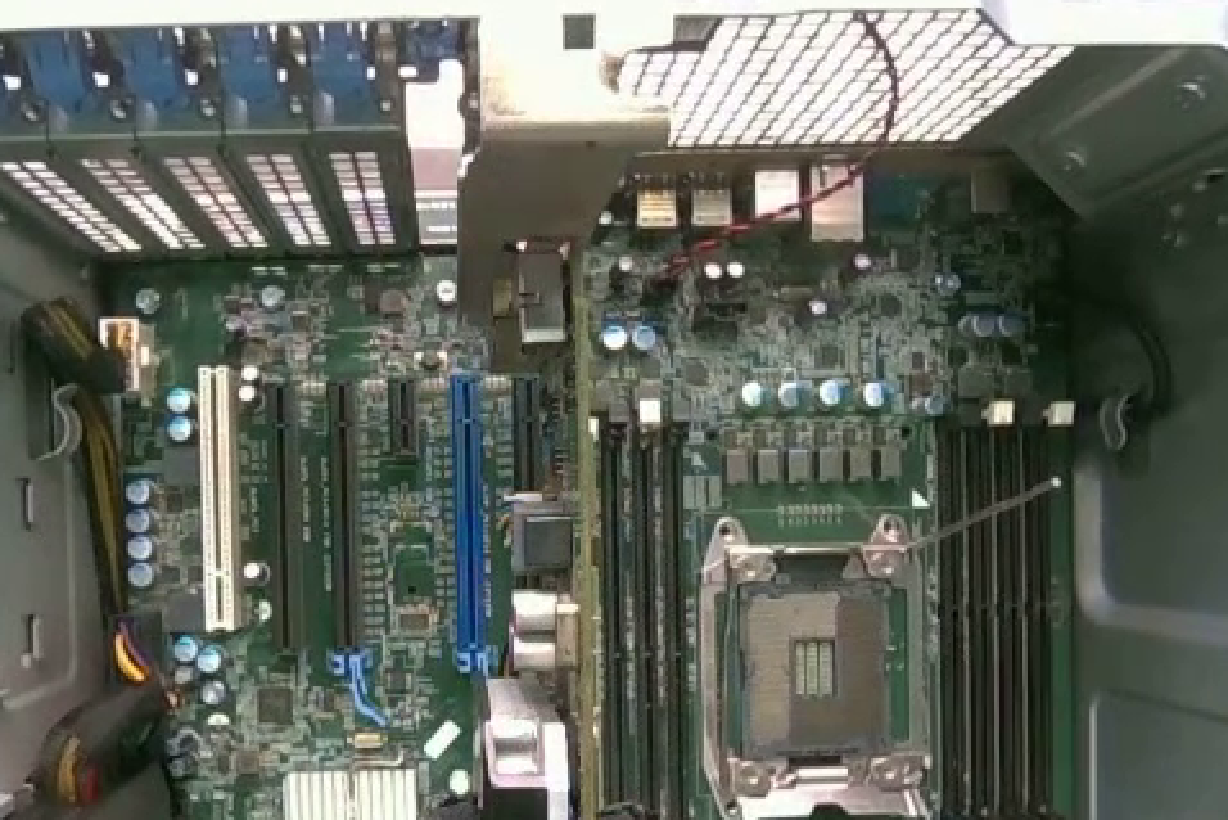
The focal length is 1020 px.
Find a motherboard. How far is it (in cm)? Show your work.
Position in the image: (360, 523)
Edges: (132, 600), (1067, 583)
Size in the image = sqrt((1067 - 132)^2 + (600 - 583)^2) = 935 px
Real size: about 31.7 cm
Distance from the camera = focal length * real size / size in the image = 1020 * 31.7 / 935 = 34.6 cm
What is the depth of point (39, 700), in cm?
28.6
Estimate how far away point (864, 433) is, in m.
0.341
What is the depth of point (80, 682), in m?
0.314
